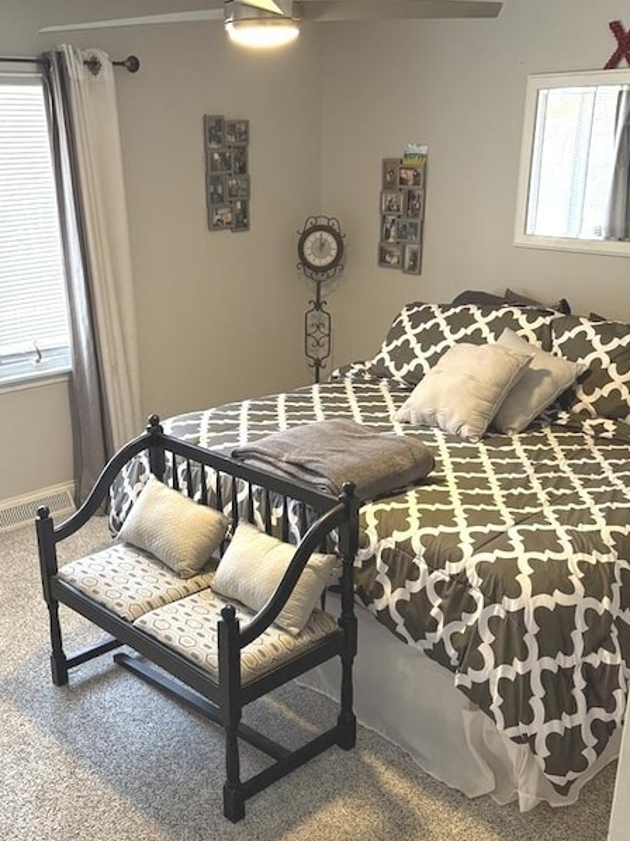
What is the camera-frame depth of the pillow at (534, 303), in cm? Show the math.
Opposite edges: (503, 295), (571, 308)
True span parallel to the image plane ≈ 33.4 cm
Span in the image = √((571 − 503)² + (308 − 295)²) = 69 px
Focal length ≈ 870 px
Depth = focal length × true span ÷ span in the image = 870 × 33.4 ÷ 69 = 421.1 cm
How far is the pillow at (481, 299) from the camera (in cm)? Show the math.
Opposite edges: (453, 298), (505, 300)
True span parallel to the image plane ≈ 25.3 cm
Span in the image = √((505 − 453)² + (300 − 298)²) = 52 px
Depth = focal length × true span ÷ span in the image = 870 × 25.3 ÷ 52 = 423.3 cm
